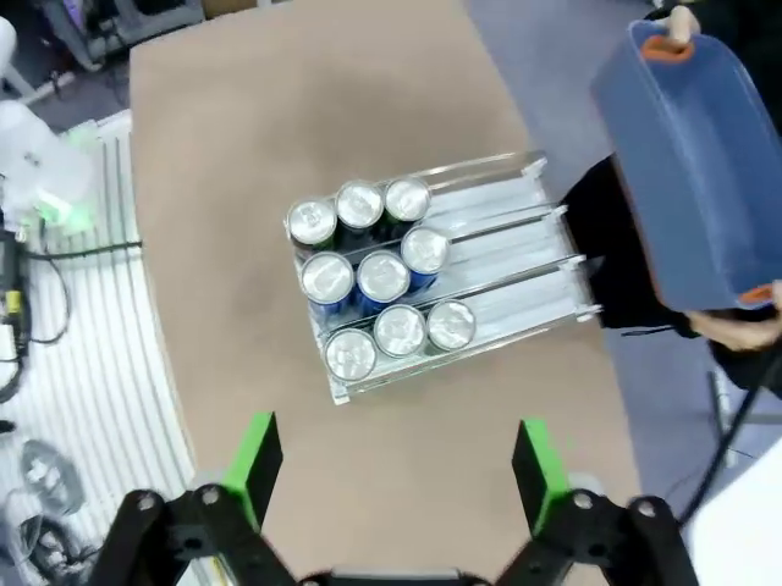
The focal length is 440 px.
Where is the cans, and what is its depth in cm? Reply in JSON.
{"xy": [373, 278], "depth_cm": 42.7}
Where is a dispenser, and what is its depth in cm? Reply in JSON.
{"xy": [518, 232], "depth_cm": 60.3}
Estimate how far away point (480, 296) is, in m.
0.580
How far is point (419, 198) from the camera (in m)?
0.465
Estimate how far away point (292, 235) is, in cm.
44.2
